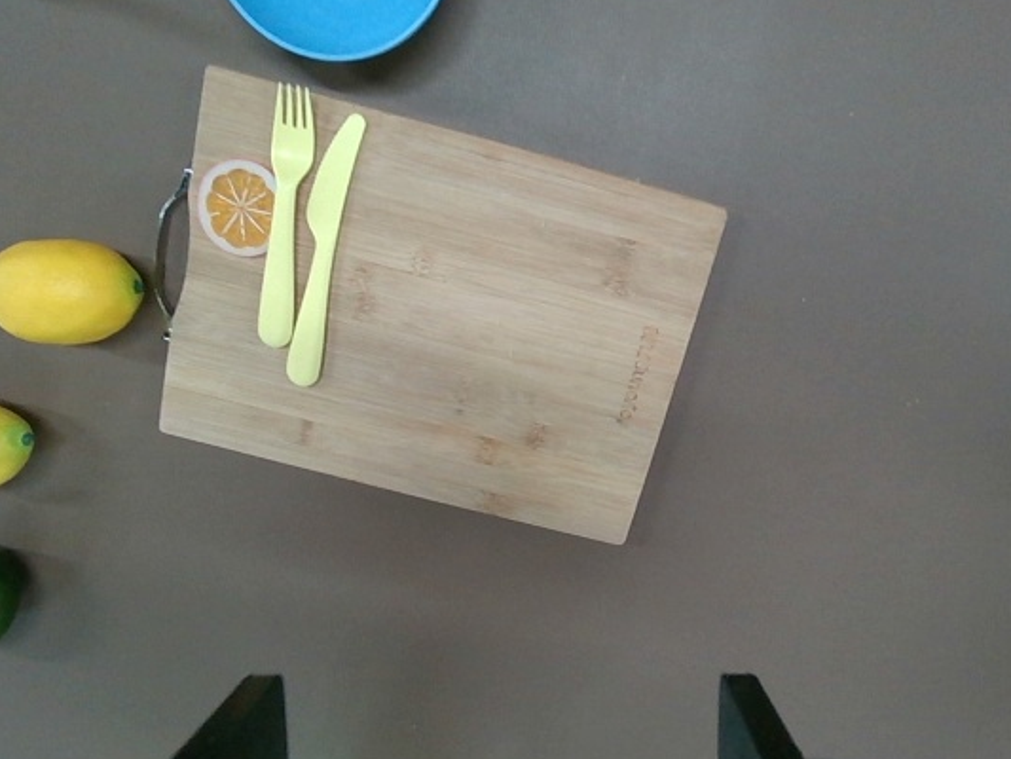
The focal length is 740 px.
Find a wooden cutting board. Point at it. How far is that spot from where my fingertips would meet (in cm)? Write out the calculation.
Where the fingertips would meet: at (504, 690), depth ≈ 16.4 cm
Wooden cutting board: at (488, 329), depth ≈ 47.6 cm
Ahead = object depth − fingertip depth = 47.6 − 16.4 = 31.2 cm
Right of the fingertips ≈ -3.0 cm
Down from the fingertips ≈ -11.6 cm
Distance = √(ahead² + right² + down²) = √(31.2² + (-3.0)² + (-11.6)²) = 33.4 cm
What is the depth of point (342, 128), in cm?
44.1
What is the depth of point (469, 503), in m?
0.508
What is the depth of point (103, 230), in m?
0.468
